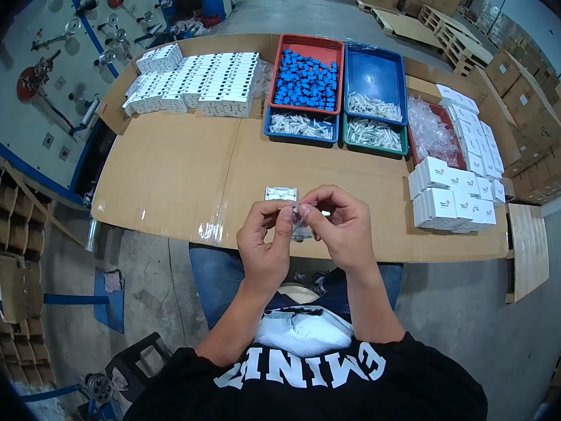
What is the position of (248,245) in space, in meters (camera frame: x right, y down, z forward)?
(-0.040, 0.044, 0.264)

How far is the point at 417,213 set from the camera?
1.843ft

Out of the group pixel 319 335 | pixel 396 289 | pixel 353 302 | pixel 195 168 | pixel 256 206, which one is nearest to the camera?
pixel 256 206

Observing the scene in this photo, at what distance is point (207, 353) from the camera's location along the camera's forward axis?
1.018ft

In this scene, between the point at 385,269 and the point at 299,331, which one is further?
the point at 385,269

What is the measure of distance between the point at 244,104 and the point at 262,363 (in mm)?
693

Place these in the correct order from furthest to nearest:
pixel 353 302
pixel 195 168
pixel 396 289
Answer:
pixel 195 168, pixel 396 289, pixel 353 302

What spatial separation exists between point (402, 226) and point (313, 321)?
39.8cm

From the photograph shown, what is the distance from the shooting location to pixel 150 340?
3.630ft

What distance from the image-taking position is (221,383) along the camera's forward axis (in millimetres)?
251

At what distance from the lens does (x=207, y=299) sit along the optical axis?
52.6 cm

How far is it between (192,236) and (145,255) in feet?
3.35

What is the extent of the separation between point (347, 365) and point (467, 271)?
1.63 meters

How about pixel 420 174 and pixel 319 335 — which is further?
pixel 420 174

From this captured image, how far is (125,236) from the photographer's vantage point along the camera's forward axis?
1.31 m

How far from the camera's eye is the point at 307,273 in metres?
1.28

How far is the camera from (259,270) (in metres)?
0.27

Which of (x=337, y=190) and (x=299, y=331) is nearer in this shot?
(x=337, y=190)

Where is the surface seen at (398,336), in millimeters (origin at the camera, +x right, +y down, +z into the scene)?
(216, 237, 306)

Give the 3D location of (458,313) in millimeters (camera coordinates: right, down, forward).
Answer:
(1356, 812, 1077)

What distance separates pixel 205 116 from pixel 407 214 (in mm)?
781

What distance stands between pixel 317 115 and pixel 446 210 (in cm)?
51.0

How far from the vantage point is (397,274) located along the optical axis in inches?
21.93
